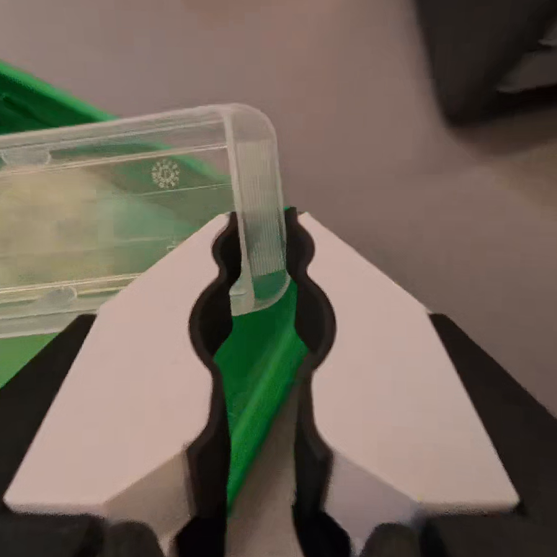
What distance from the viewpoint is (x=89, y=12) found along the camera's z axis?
32.4 centimetres

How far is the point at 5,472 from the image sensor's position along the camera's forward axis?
2.60 inches

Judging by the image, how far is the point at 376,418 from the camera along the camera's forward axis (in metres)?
0.075

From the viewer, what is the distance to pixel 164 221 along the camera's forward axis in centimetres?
16.0

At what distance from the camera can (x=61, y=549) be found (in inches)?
2.30

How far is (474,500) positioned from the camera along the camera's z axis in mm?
65
